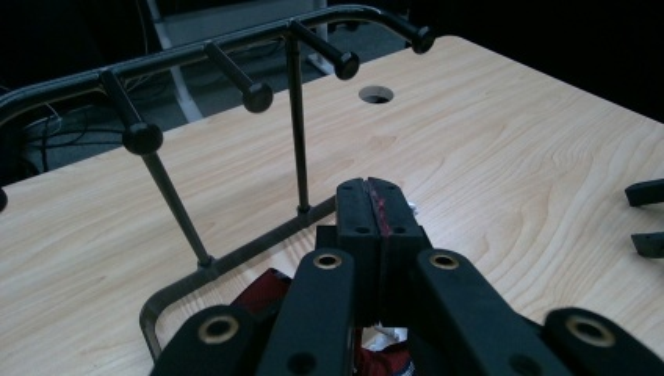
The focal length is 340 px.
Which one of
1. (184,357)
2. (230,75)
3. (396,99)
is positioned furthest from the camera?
(396,99)

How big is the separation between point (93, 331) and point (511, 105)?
51.6 centimetres

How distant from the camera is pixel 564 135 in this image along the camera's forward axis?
0.411 m

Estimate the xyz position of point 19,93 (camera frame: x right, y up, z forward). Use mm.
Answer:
(-116, 35, 126)

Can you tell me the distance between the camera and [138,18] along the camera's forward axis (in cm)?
152.8

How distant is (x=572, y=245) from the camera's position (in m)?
0.303

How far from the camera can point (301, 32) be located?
0.553 feet

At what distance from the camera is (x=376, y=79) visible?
1.660 feet

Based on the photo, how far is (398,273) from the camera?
83mm

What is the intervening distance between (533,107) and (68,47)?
1.512 m

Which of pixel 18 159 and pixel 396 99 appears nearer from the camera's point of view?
pixel 396 99

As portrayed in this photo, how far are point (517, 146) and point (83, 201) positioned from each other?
47.9 centimetres

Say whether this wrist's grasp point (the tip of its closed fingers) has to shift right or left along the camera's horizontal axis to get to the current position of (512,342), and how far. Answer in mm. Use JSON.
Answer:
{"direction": "right", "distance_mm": 17}

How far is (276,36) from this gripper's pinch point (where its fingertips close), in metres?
0.110

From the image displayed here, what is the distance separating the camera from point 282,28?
172 mm

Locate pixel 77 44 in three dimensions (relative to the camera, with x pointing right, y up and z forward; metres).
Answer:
(-0.915, 0.516, 1.210)

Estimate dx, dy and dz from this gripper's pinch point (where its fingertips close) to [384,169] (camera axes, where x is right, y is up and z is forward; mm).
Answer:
(47, 28, 259)

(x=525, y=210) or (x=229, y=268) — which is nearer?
(x=229, y=268)

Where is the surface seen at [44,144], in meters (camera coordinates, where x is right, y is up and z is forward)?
(-1.193, 0.181, 1.398)

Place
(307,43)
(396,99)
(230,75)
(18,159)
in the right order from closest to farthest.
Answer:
1. (230,75)
2. (307,43)
3. (396,99)
4. (18,159)

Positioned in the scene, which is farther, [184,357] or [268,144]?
[268,144]

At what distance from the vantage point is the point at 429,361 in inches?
2.64

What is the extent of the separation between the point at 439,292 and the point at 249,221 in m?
0.281

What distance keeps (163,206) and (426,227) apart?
259 millimetres

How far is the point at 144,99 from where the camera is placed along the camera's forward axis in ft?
5.330

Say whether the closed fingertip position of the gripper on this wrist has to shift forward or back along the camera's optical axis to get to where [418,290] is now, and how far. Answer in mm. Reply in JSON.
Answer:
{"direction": "back", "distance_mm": 42}

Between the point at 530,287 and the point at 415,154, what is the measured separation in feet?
0.584
